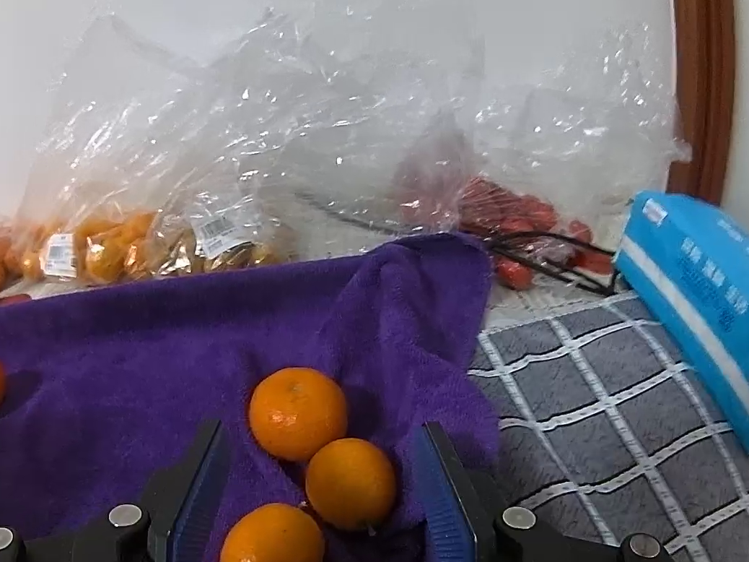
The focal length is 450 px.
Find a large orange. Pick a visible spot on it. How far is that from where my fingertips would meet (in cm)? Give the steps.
Where the fingertips would meet: at (325, 441), depth ≈ 12.9 cm
Large orange: at (295, 407), depth ≈ 16.6 cm
Forward = object depth - fingertip depth = 16.6 - 12.9 = 3.7 cm
Right of the fingertips ≈ -1.1 cm
Down from the fingertips ≈ -0.3 cm
Straight-line distance = √(forward² + right² + down²) = √(3.7² + (-1.1)² + (-0.3)²) = 3.9 cm
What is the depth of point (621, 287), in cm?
23.7
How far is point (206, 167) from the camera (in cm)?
30.1
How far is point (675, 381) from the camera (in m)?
0.162
